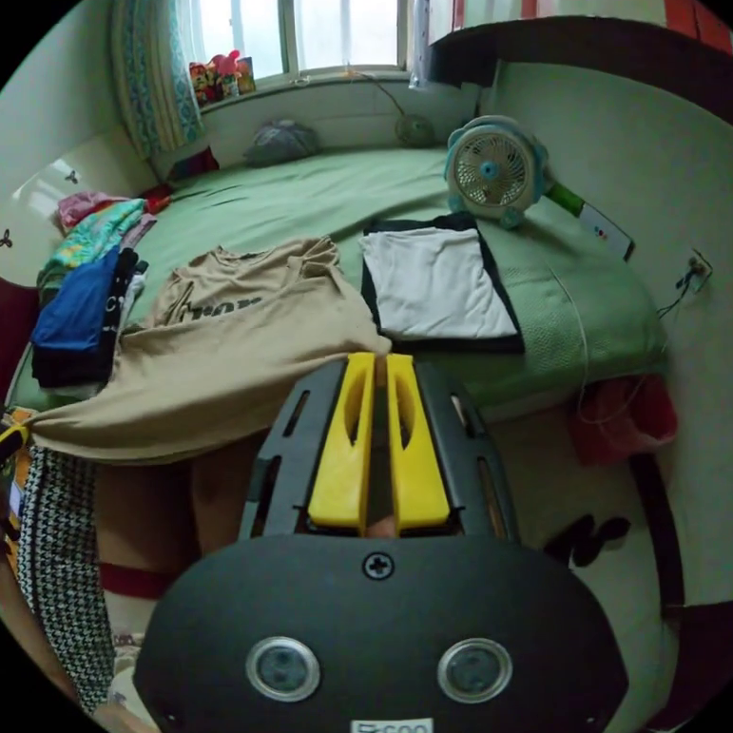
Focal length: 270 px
[request] Is the spot at pixel 584,417 nearer to the point the photo was taken from than the spot at pixel 459,135?
[reply] No.
[request] Can you tell how far the spot at pixel 375,300 is from the camera, in centimetres? Just the number.
[reply] 48.7
[request] Depth-wise, which is further back, the spot at pixel 246,264 or the spot at pixel 449,543?
[reply] spot at pixel 246,264
[request] What's the depth of the spot at pixel 540,485 in this frame, in centimetres? Just the number.
[reply] 76.7
[request] Not the pixel distance, the real one: how far is the spot at pixel 449,543 from the spot at pixel 375,300, in centimetres? Just the number.
[reply] 46.7
